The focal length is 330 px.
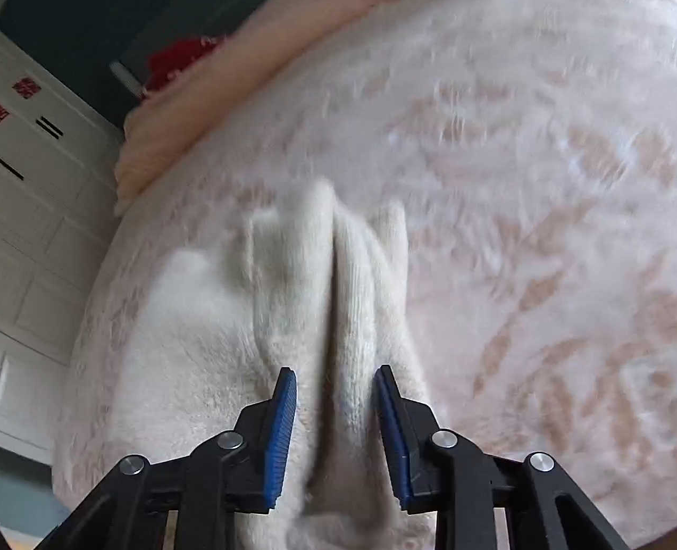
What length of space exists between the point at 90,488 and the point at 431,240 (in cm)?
55.7

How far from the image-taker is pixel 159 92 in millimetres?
1078

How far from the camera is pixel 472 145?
9.91 inches

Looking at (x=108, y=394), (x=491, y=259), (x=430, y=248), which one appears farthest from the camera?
(x=108, y=394)

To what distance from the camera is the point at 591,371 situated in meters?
0.12

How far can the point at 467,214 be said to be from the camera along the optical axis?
0.716 ft

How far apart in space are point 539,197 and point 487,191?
40 mm

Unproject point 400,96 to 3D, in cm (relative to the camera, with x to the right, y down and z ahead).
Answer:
(7.7, -22.3, 36.4)

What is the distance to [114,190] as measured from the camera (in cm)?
163.6

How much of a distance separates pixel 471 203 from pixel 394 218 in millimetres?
59

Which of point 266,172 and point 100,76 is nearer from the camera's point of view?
point 266,172

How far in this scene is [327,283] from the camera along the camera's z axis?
172 mm

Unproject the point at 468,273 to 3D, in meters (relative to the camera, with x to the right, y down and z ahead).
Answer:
(0.081, -0.002, 0.195)

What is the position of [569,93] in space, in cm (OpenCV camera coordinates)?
(21.6, -17.5, 21.9)

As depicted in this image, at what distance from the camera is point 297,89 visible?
1.972ft

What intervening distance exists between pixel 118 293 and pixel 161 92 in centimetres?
95.2

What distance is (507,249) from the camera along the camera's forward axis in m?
0.19

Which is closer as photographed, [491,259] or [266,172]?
[491,259]

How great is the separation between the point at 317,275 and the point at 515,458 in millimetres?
137

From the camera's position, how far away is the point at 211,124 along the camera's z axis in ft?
2.93

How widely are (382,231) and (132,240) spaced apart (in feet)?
2.54

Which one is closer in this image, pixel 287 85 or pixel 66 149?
pixel 287 85

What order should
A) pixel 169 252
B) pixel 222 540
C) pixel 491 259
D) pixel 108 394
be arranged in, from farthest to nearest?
pixel 169 252
pixel 108 394
pixel 491 259
pixel 222 540
